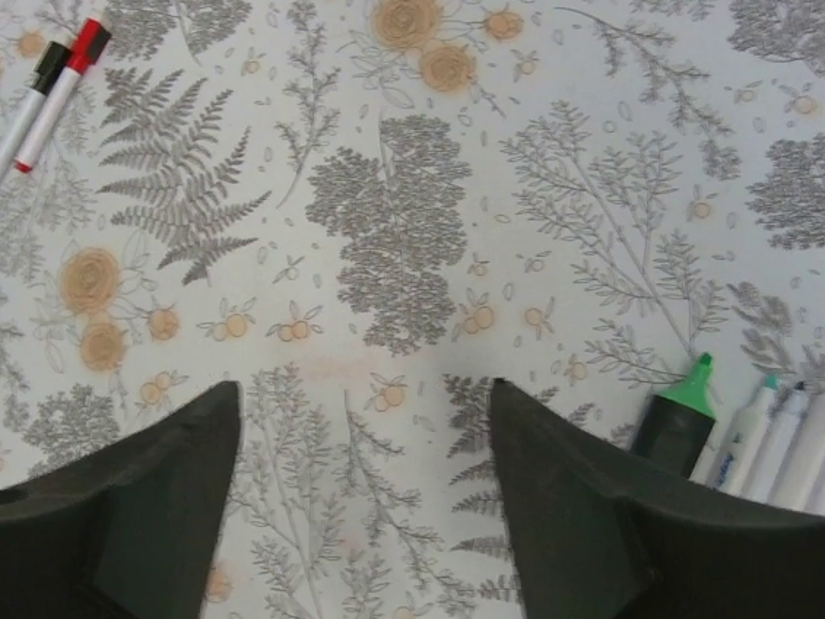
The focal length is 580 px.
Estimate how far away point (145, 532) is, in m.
0.086
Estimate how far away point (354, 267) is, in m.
0.305
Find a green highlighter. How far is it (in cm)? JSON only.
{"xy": [679, 418], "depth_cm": 24.9}
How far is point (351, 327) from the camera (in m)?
0.300
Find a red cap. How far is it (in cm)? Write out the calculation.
Pixel: (92, 41)
Edges: (77, 70), (100, 23)
Apparent size = sqrt((100 - 77)**2 + (70 - 23)**2) = 52 px
Actual size ~ 3.2 cm
Depth = focal length * actual size / apparent size = 580 * 3.2 / 52 = 35.7 cm
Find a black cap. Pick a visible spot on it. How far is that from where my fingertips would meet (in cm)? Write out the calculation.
Where the fingertips would meet: at (364, 395), depth ~ 14.9 cm
Black cap: at (56, 56), depth ~ 35.3 cm
Ahead = object depth - fingertip depth = 35.3 - 14.9 = 20.4 cm
Right of the fingertips ~ -19.4 cm
Down from the fingertips ~ -18.4 cm
Distance = sqrt(ahead**2 + right**2 + down**2) = sqrt(20.4**2 + (-19.4)**2 + (-18.4)**2) = 33.6 cm
